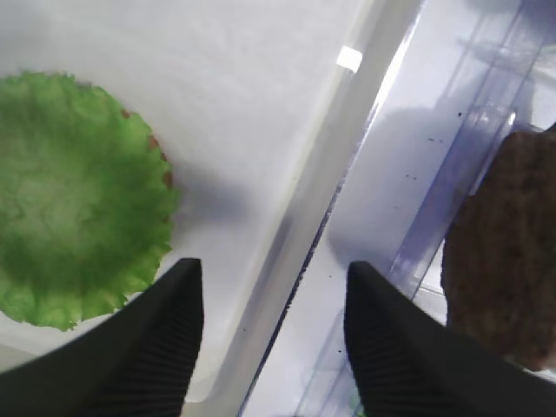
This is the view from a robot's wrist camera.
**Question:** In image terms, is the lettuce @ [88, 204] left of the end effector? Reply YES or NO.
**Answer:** YES

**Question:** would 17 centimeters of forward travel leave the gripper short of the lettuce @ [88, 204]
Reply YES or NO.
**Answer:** NO

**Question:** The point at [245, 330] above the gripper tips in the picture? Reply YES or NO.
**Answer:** NO

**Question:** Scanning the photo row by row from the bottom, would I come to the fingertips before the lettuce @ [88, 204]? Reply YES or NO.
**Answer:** YES

